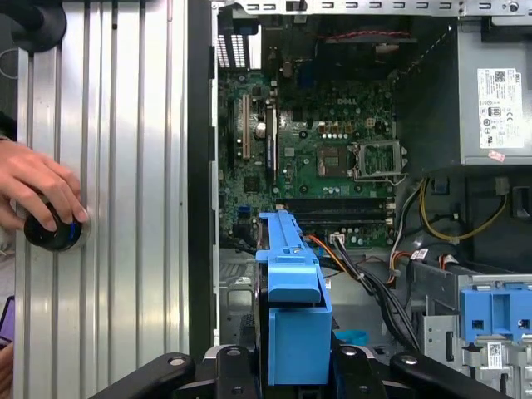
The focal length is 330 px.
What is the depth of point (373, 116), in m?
0.454
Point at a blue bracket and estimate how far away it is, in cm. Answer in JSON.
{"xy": [497, 311], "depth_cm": 30.0}
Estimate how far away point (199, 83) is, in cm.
29.6
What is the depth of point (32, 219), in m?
0.413
